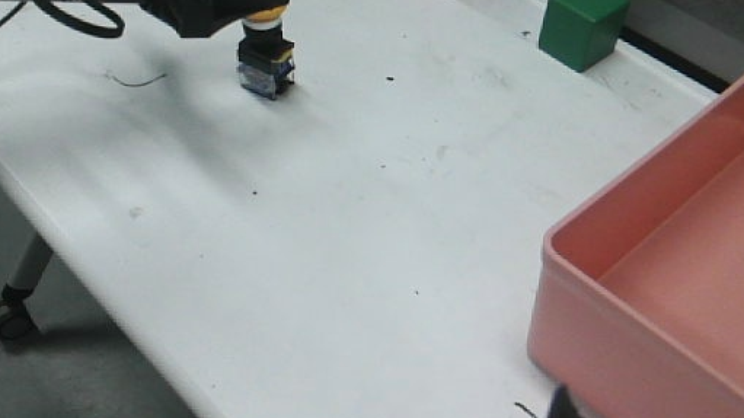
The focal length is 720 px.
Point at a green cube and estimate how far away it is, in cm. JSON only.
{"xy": [584, 16], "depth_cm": 56.7}
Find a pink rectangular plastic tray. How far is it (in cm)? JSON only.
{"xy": [695, 303], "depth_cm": 45.7}
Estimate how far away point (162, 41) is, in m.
0.60
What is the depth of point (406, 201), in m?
0.51
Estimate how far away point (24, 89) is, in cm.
55.5
